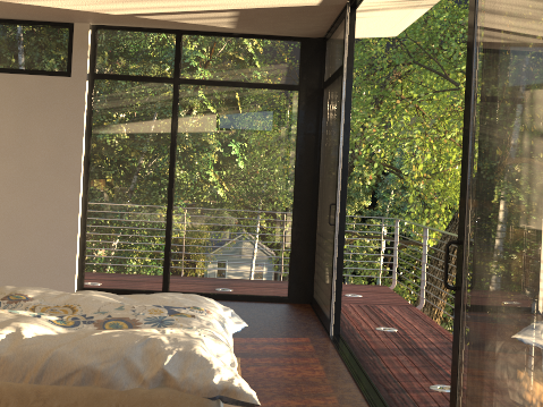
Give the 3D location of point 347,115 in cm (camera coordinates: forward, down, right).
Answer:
(753, -67, 57)

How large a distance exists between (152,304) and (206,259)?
4.80m

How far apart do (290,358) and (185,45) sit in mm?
3785

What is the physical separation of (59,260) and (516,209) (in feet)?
22.8

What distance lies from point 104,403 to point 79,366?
144 millimetres

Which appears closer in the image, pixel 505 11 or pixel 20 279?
pixel 505 11

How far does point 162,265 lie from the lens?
9326 mm

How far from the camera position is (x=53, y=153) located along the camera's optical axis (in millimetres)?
9153

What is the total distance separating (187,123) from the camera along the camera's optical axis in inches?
366

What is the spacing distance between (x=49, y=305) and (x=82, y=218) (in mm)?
5029

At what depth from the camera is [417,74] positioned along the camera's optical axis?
14.6 m

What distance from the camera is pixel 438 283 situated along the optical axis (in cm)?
1225

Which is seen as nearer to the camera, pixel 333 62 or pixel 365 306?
pixel 333 62

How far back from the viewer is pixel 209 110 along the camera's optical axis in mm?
9301

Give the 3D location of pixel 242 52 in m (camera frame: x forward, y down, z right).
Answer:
(9.30, -1.41, -0.27)

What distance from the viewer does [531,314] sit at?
2598 mm

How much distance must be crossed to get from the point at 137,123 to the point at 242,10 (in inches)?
92.7

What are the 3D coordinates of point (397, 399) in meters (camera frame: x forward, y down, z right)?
(5.46, 1.06, 0.68)

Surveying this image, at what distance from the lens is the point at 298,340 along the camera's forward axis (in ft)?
23.9

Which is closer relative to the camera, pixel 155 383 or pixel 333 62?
pixel 155 383

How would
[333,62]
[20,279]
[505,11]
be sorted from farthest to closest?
[20,279] → [333,62] → [505,11]

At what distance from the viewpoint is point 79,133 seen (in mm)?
9157

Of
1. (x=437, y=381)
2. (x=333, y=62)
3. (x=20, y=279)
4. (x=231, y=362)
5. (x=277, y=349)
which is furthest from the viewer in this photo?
(x=20, y=279)
